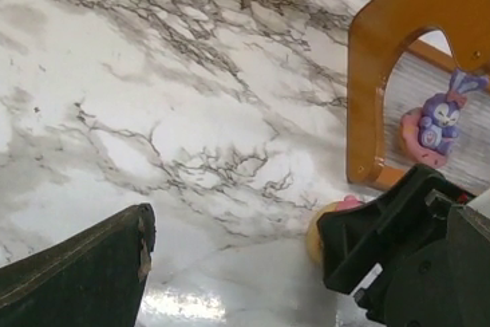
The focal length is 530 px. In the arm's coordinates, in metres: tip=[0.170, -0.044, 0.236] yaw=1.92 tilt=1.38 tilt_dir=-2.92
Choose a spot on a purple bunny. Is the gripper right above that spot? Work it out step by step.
Purple bunny: at (441, 110)
Spot straight below the gripper: (100, 324)
Offset right in the image: about 0.251 m
Offset up in the image: about 0.203 m
Image right, in the arm's axes = (cos(yaw), sin(yaw)) = (cos(1.92), sin(1.92)) = (-0.342, 0.940)
Image up, in the arm's axes = (-sin(yaw), cos(yaw)) = (-0.940, -0.342)
Move = offset right * image right + offset up * image up = 0.251 * (-0.342, 0.940) + 0.203 * (-0.940, -0.342) = (-0.277, 0.167) m
Goal = tip + move = (0.170, -0.044) + (-0.277, 0.167) = (-0.107, 0.123) m
Distance to move = sqrt((-0.277)^2 + 0.167^2) = 0.323 m
Lined up (within 0.02 m)? 0.323 >= 0.02, so no
